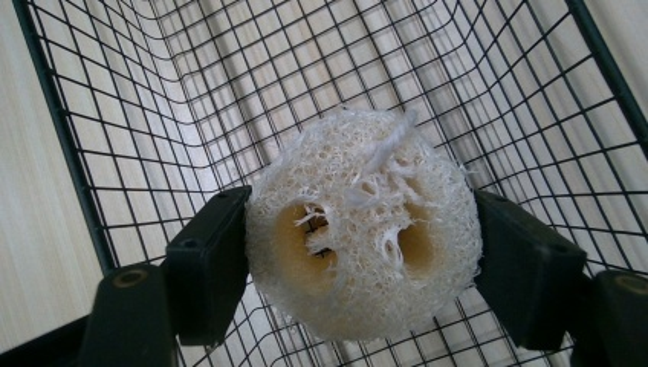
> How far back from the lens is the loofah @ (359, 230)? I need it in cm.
7.1 cm
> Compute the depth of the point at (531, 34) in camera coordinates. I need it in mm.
154 mm
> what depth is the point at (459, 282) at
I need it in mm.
72 mm
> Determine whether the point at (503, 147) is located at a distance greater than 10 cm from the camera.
Yes
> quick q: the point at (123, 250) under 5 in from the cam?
No
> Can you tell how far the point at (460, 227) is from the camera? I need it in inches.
2.8 in
